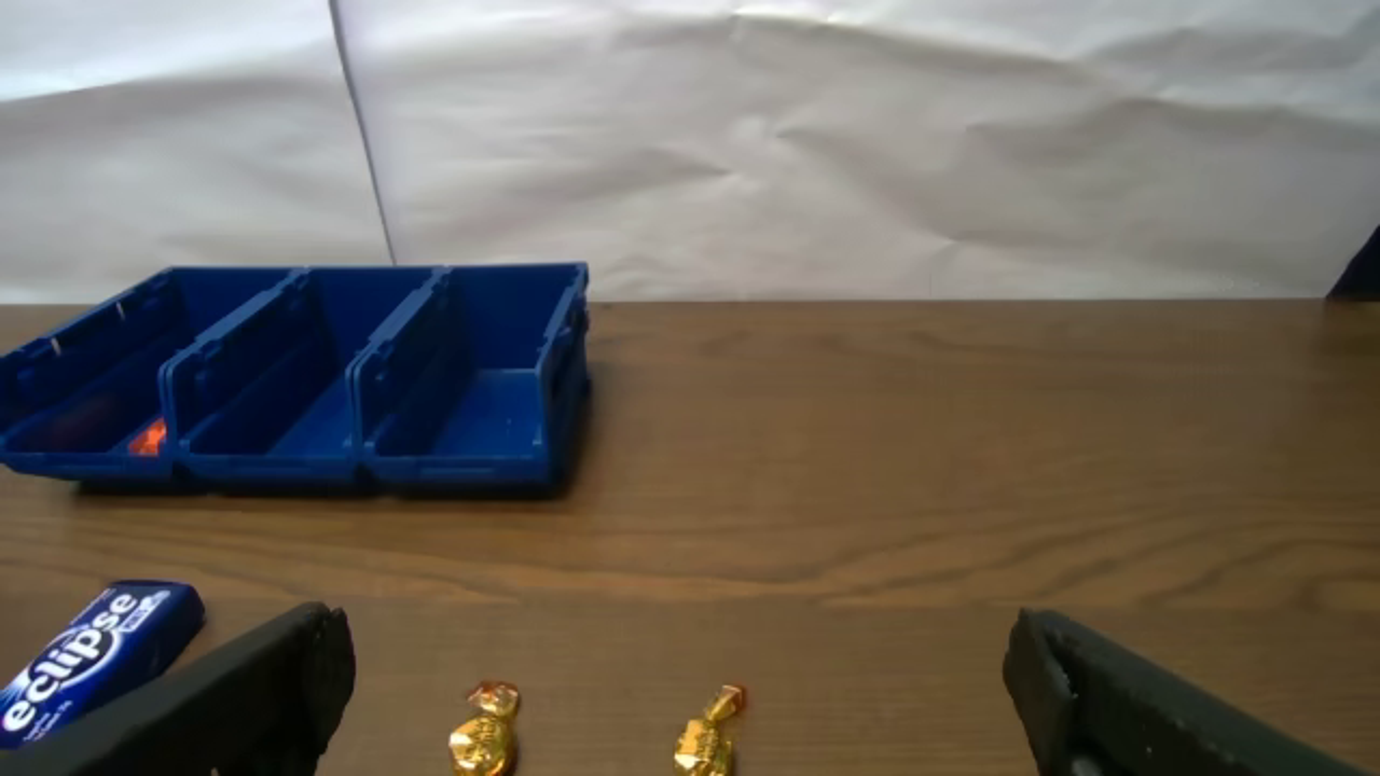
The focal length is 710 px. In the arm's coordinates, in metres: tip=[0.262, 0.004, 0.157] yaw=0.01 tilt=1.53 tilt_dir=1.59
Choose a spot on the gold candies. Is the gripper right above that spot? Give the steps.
Gold candies: pixel (486, 736)
Spot straight below the gripper: below the picture
Offset right in the picture ≈ -0.081 m
Offset up in the picture ≈ 0.088 m
Picture right, in the arm's axes = (cos(yaw), sin(yaw)) = (cos(0.01), sin(0.01)) = (1.000, 0.010)
Picture up, in the arm's axes = (-sin(yaw), cos(yaw)) = (-0.010, 1.000)
Move = offset right × picture right + offset up × picture up = -0.081 × (1.000, 0.010) + 0.088 × (-0.010, 1.000) = (-0.082, 0.087) m
Target = tip + move = (0.262, 0.004) + (-0.082, 0.087) = (0.180, 0.091) m
Length of the move = √((-0.082)² + 0.087²) = 0.120 m
Lined up (within 0.02 m)? 0.120 ≥ 0.02, so no
